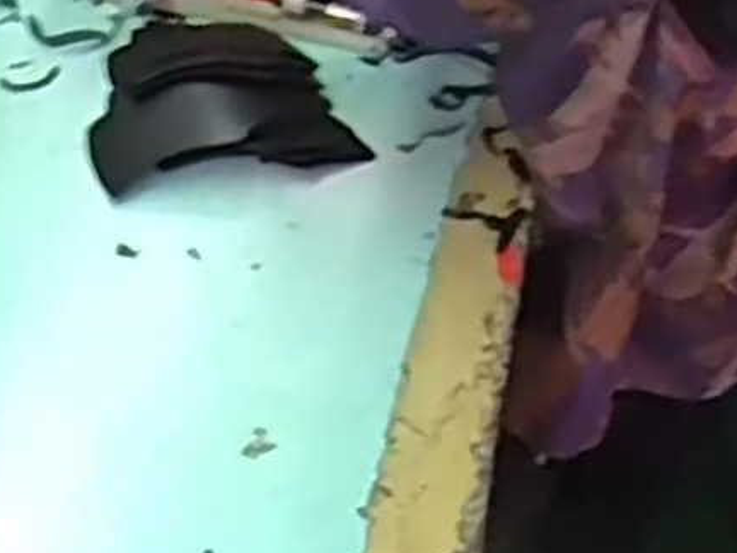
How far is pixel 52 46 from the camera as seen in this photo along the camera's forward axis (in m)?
0.918

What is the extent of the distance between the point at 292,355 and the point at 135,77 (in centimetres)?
26.3

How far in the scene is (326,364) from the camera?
0.748 m

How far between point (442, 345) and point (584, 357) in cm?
17.4

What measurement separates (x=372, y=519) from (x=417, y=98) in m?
0.354

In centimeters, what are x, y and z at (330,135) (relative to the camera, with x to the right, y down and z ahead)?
(-2.8, -9.9, 89.3)

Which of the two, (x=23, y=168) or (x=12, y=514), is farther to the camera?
(x=23, y=168)

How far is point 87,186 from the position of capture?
82.3cm

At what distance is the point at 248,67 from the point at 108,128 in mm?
116

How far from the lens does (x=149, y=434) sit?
70.0 centimetres

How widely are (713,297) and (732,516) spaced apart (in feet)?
2.884

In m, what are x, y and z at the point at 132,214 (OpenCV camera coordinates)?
(-0.153, -0.040, 0.811)

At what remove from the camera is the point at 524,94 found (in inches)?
33.57

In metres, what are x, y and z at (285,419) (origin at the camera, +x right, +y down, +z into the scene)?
(-0.047, 0.080, 0.718)

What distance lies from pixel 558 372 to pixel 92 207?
0.350 meters

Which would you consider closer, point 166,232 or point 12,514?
point 12,514

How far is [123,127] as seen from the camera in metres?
0.860

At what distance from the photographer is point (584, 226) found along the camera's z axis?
2.941ft

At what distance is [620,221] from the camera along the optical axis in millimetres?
866

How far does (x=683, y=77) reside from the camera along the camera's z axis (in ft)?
2.628
